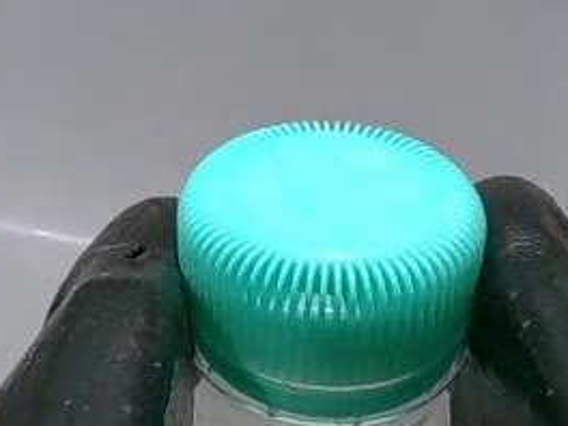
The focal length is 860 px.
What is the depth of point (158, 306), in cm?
7.4
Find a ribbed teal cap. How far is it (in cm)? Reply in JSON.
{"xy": [330, 237], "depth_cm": 7.7}
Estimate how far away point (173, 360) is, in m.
0.071
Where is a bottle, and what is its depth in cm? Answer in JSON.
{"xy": [330, 280], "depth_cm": 7.3}
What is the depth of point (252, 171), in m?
0.087
